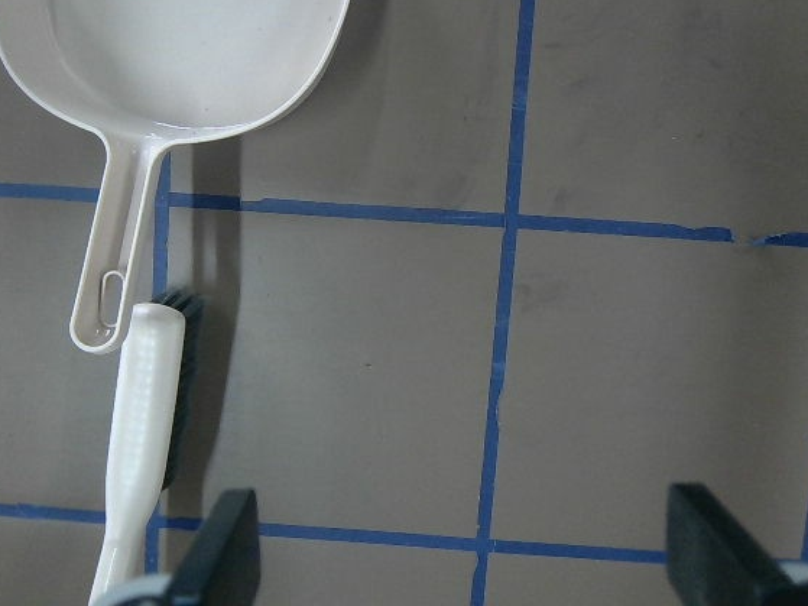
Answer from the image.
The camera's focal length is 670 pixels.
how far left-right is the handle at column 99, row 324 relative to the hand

left: 20.6 cm

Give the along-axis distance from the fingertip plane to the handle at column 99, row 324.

25.7 cm

